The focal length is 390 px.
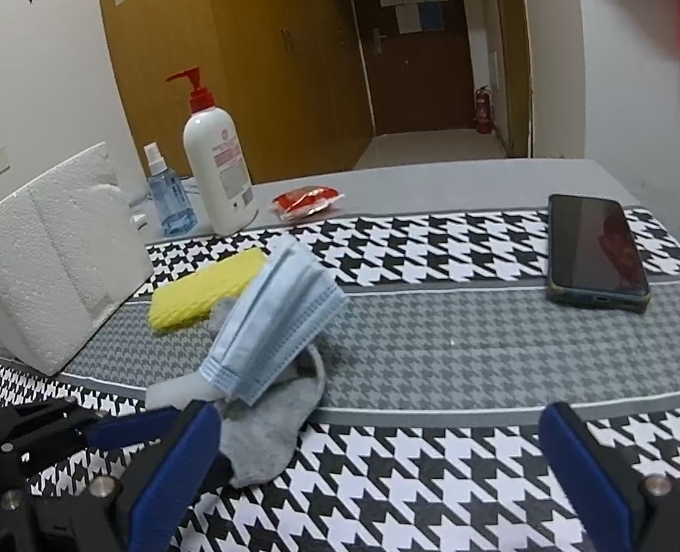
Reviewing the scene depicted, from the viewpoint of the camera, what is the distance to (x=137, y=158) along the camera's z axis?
5.213 feet

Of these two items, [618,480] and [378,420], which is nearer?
[618,480]

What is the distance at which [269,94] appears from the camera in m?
1.659

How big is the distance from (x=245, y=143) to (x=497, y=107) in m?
2.381

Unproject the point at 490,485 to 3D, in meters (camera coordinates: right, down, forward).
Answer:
(0.065, 0.093, 0.141)

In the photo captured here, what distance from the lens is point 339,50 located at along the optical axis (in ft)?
8.786

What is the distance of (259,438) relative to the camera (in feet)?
0.601

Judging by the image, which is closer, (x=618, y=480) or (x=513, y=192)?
(x=618, y=480)

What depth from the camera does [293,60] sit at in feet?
6.208

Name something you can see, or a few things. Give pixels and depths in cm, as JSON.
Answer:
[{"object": "big table", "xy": [440, 494], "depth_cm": 14.5}, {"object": "dark phone", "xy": [594, 256], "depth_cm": 23.8}, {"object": "white pump bottle", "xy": [219, 169], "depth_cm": 39.5}, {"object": "fat white paper towel pack", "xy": [53, 269], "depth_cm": 27.7}, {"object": "small blue spray bottle", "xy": [169, 200], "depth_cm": 46.5}, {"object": "little red packet", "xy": [306, 200], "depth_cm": 40.3}]

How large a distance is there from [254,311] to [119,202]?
0.264 m

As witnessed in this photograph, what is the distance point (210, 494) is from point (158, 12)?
5.624 ft

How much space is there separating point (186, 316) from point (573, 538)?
0.298m

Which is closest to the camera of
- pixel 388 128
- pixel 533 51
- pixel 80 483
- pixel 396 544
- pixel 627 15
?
pixel 396 544

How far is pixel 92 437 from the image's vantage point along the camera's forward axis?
155 millimetres

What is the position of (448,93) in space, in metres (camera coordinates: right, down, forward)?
(1.023, -1.807, 3.356)

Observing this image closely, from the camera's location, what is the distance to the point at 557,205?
1.024ft

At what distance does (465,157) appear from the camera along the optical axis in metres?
2.764
